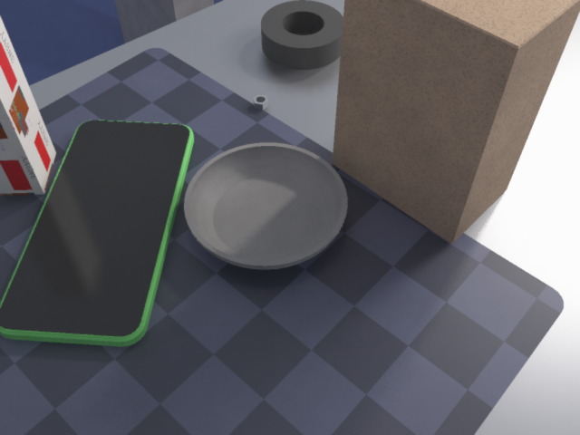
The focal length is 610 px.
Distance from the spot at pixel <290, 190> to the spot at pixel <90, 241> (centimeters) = 12 cm
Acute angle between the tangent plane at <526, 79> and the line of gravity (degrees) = 0 deg
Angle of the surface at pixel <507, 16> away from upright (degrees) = 90 deg
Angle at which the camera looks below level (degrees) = 50 deg
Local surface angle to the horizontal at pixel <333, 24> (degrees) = 0 deg
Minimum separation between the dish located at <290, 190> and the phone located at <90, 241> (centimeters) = 1 cm
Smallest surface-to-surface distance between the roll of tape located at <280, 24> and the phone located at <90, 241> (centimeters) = 10 cm
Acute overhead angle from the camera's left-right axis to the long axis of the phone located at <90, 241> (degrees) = 86 deg
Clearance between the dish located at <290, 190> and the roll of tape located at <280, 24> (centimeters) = 10 cm
